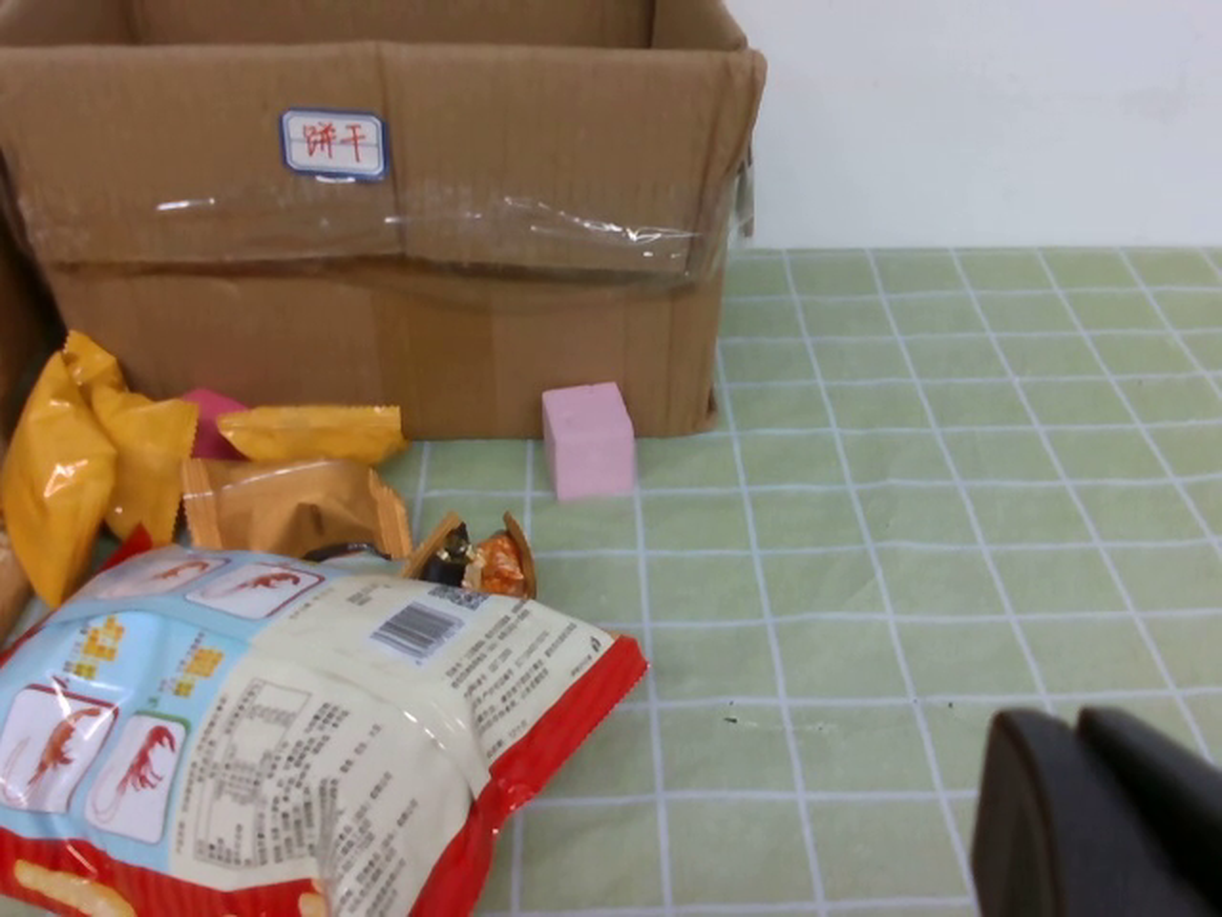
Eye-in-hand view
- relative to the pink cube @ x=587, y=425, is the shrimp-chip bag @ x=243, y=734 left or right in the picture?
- left
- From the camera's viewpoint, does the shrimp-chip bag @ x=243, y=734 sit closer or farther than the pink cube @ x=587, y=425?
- closer
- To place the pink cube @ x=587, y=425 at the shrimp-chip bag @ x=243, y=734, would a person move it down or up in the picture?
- down
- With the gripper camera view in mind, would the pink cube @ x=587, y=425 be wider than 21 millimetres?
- yes
